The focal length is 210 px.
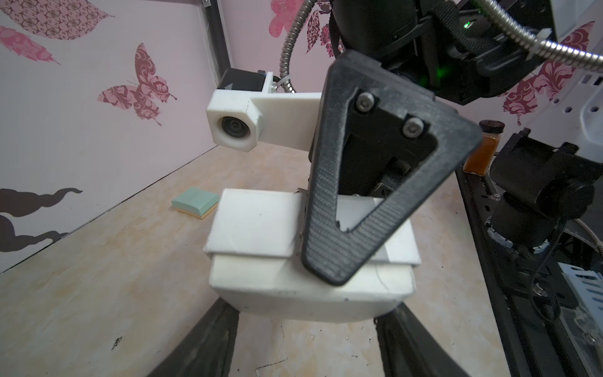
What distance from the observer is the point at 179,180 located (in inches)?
22.06

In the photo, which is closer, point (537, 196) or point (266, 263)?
point (266, 263)

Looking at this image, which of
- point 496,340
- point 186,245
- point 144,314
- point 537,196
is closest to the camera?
point 496,340

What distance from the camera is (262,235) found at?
0.07m

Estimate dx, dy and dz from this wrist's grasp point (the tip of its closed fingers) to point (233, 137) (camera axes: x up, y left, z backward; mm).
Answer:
(79, 51, -56)

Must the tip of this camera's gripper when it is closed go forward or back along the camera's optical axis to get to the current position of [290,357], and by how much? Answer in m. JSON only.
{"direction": "forward", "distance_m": 0.136}

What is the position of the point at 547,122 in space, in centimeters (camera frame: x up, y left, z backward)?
(12.9, -59.3, -51.3)

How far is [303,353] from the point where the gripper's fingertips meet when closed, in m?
0.19

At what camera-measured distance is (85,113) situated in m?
0.45

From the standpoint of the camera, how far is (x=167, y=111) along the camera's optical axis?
1.989 ft

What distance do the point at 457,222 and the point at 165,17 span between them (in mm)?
829

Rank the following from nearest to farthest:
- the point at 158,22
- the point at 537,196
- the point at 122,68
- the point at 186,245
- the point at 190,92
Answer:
1. the point at 537,196
2. the point at 186,245
3. the point at 122,68
4. the point at 158,22
5. the point at 190,92

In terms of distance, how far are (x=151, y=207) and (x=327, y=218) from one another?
0.53 metres

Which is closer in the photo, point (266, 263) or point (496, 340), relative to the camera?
point (266, 263)

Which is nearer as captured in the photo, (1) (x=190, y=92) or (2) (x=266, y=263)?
(2) (x=266, y=263)

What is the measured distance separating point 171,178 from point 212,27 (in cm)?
46.4

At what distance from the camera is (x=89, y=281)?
1.064 feet

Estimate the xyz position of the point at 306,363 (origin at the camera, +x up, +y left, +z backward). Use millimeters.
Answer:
(-184, -3, -227)

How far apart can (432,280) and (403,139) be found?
0.29m

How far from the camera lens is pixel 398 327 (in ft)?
0.24

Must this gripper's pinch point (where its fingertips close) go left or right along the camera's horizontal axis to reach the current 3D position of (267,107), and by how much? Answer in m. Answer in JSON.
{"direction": "left", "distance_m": 0.024}

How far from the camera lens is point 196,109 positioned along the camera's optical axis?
0.69 m

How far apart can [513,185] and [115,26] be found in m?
0.81

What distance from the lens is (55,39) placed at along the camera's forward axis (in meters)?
0.40

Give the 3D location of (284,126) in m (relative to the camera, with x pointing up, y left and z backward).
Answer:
(0.035, 0.014, -0.147)

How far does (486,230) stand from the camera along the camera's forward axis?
35.2 centimetres
